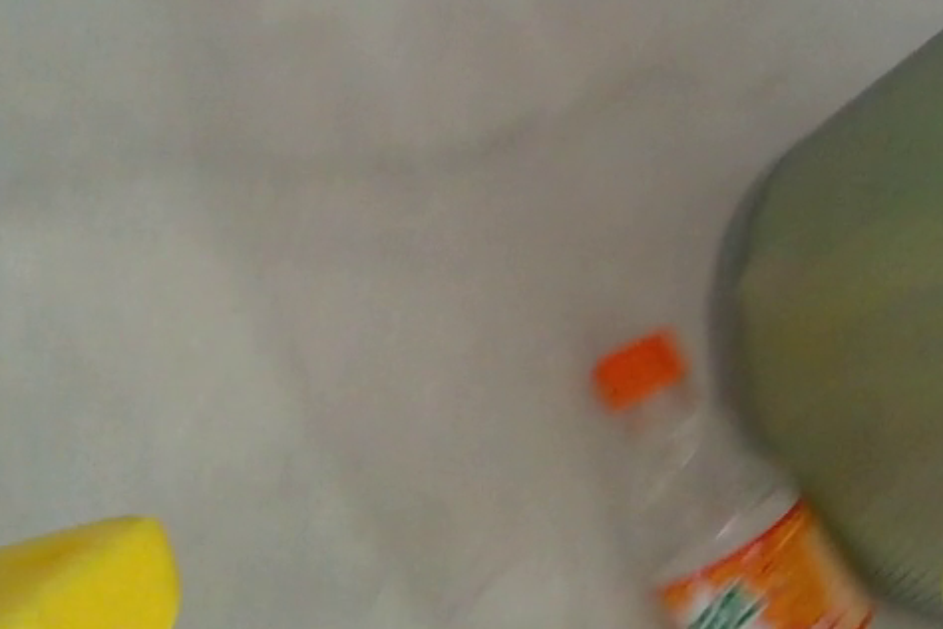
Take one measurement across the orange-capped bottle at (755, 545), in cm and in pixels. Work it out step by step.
Real size ≈ 5.6 cm
Opposite edges: (662, 608), (810, 510)
Apparent size = sqrt((810 - 662)^2 + (608 - 510)^2) = 178 px
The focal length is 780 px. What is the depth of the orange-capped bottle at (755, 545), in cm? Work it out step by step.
Depth = focal length * real size / apparent size = 780 * 5.6 / 178 = 24.5 cm
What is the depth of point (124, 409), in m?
0.23
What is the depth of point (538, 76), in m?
0.31
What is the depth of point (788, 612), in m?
0.23
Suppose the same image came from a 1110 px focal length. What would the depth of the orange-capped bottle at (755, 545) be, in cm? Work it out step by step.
Depth = focal length * real size / apparent size = 1110 * 5.6 / 178 = 34.9 cm
